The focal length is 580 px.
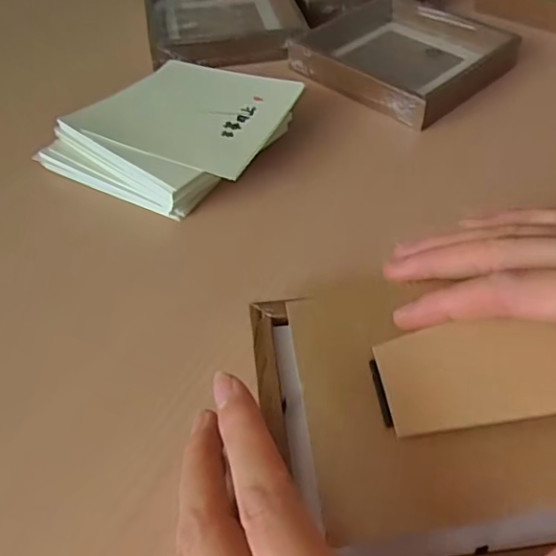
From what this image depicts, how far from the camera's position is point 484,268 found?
22.2cm

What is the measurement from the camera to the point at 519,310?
19.7cm

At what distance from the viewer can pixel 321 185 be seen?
349 mm

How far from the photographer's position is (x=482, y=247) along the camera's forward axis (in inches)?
8.76

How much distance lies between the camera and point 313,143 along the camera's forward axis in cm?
36.2

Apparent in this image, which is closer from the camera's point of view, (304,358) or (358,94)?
(304,358)

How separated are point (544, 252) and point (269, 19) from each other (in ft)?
1.18

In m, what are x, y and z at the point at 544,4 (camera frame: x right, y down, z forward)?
(0.211, -0.217, 0.456)

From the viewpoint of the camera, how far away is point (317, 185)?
13.67 inches

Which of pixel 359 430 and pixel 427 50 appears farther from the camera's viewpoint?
pixel 427 50

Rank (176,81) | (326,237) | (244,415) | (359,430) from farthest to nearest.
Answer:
1. (176,81)
2. (326,237)
3. (359,430)
4. (244,415)

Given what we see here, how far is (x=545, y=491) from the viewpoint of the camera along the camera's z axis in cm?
18.2

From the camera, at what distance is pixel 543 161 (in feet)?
1.58

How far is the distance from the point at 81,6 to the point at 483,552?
100.6cm

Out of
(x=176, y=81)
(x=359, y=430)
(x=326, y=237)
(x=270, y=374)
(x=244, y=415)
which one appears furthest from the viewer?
(x=176, y=81)

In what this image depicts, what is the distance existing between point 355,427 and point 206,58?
324 millimetres

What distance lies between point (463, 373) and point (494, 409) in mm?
16

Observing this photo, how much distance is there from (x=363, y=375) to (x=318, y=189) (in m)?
0.16

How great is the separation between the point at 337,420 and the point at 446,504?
0.05m

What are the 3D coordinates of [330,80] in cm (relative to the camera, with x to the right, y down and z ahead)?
(3.7, -14.1, 40.9)

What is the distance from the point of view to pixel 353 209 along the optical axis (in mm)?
350

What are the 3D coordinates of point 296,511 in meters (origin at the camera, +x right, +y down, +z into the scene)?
(0.005, 0.060, 0.148)
